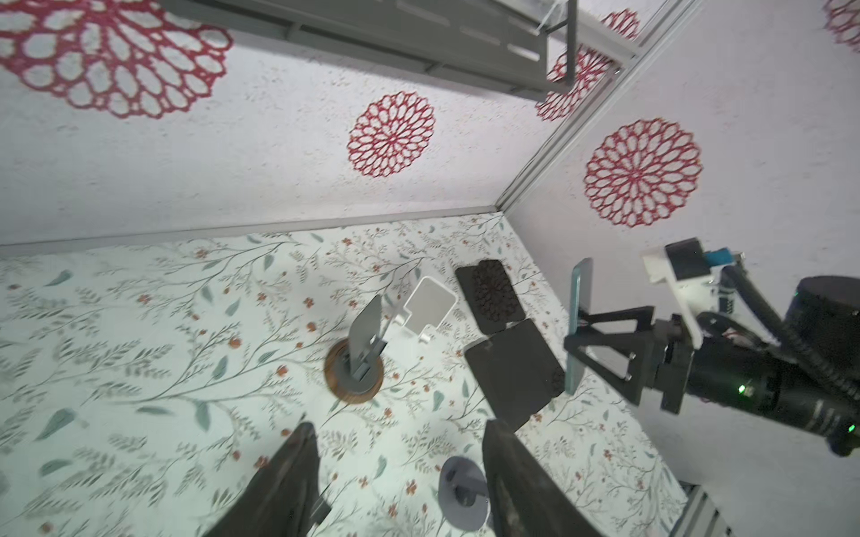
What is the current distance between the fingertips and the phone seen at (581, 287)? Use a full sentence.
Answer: The gap from the gripper tips to the phone seen at (581, 287) is around 329 millimetres.
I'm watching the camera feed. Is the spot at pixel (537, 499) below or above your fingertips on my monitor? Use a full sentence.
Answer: In the photo, the spot at pixel (537, 499) is below the fingertips.
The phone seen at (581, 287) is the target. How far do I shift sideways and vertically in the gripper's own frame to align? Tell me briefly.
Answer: You'd move 210 millimetres to the right and 90 millimetres down.
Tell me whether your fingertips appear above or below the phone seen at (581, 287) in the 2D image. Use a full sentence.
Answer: The fingertips appear below the phone seen at (581, 287) in the 2D image.
